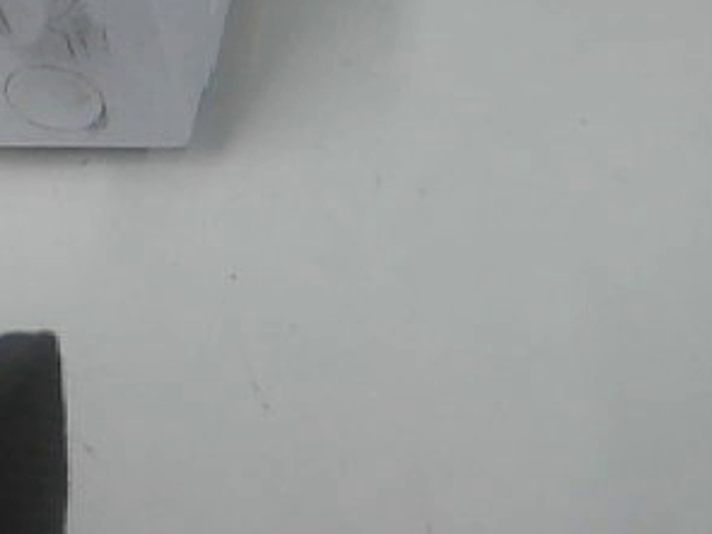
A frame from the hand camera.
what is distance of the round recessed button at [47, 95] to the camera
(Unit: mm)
about 445 millimeters
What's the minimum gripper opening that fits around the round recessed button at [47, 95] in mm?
about 36 millimeters
